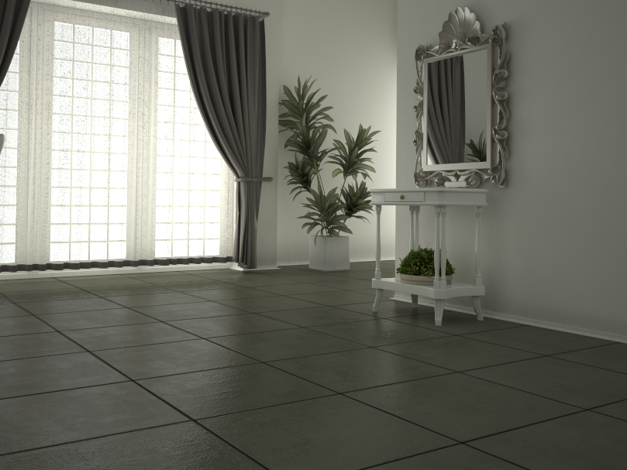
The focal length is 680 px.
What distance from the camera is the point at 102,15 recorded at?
6.15 meters

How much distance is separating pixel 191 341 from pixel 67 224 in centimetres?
311

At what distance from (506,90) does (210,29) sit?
3.46 m

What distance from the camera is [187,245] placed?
21.8ft

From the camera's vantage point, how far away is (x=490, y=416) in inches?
91.6

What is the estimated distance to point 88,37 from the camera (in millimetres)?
6045

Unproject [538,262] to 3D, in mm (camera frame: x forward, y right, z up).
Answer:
(4039, 1324, -158)

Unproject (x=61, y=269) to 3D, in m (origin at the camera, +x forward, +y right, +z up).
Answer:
(6.01, -2.19, -0.29)

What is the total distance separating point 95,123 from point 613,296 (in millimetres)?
4540

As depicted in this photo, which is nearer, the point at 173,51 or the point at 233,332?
the point at 233,332

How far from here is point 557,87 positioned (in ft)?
12.7

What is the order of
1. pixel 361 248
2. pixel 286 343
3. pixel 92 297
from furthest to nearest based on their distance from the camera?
pixel 361 248
pixel 92 297
pixel 286 343

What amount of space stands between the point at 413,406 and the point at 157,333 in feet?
5.72

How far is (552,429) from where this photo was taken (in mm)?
2204

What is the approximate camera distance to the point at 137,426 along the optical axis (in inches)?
86.7

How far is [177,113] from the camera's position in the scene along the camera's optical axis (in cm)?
661

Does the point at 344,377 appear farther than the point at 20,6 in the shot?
No

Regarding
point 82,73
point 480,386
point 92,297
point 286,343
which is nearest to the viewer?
point 480,386

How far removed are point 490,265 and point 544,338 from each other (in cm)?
77

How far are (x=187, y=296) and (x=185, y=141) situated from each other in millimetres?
2051

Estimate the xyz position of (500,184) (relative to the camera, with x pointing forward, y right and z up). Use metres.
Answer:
(4.20, 1.15, 0.31)

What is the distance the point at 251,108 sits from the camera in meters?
6.81

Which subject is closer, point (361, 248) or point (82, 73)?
point (82, 73)
